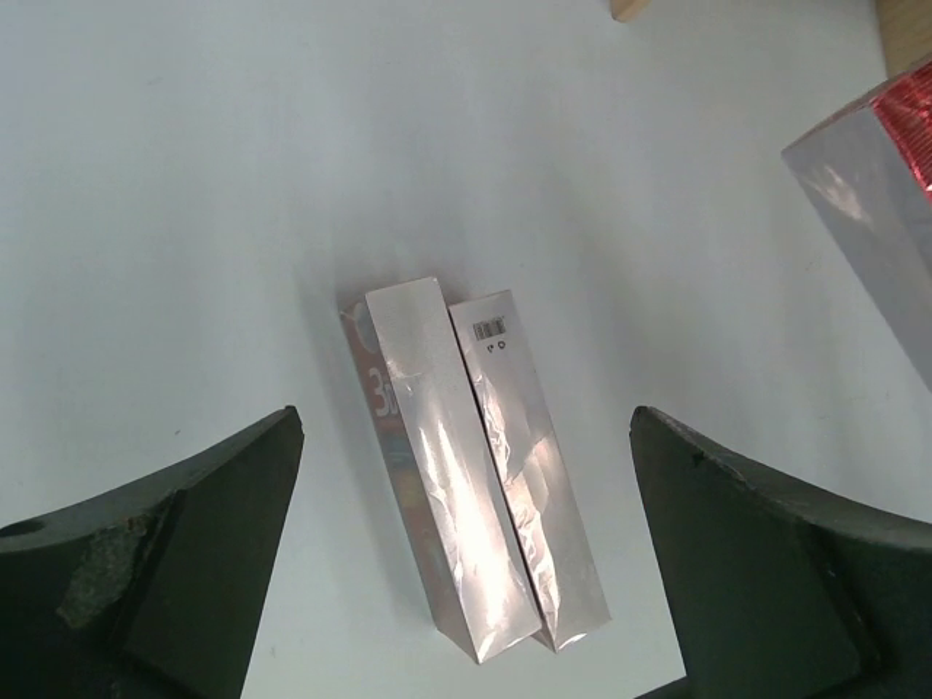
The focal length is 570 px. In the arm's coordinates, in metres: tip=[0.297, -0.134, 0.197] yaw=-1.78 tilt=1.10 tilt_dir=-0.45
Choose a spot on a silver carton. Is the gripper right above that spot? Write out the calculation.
Silver carton: at (492, 341)
Going straight down, the gripper lands at: (326, 436)
Error right in the picture ≈ 0.077 m
Error up in the picture ≈ 0.051 m
Picture right, in the arm's axes = (cos(yaw), sin(yaw)) = (cos(-1.78), sin(-1.78)) = (-0.208, -0.978)
Picture up, in the arm's axes = (-sin(yaw), cos(yaw)) = (0.978, -0.208)
Move = error right * picture right + error up * picture up = 0.077 * (-0.208, -0.978) + 0.051 * (0.978, -0.208) = (0.034, -0.086) m
Target = tip + move = (0.297, -0.134) + (0.034, -0.086) = (0.331, -0.220) m
Distance to move = sqrt(0.034^2 + (-0.086)^2) = 0.092 m
Lined up (within 0.02 m)? 0.092 >= 0.02, so no
